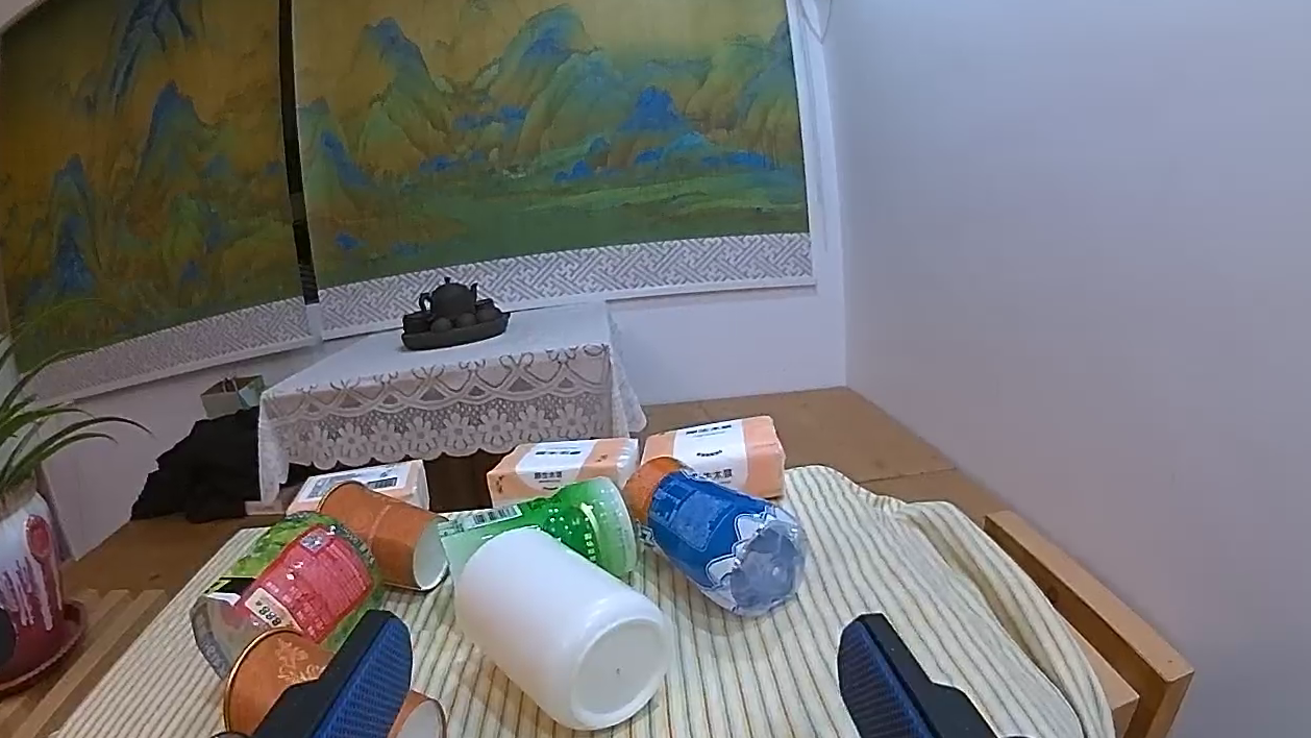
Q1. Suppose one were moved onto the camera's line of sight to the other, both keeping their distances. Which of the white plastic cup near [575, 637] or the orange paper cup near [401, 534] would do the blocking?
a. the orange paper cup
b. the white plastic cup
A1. b.

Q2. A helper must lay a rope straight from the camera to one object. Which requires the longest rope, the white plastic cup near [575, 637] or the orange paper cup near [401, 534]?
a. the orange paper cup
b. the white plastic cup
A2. a.

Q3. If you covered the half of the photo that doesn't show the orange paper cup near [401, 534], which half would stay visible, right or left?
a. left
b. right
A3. a.

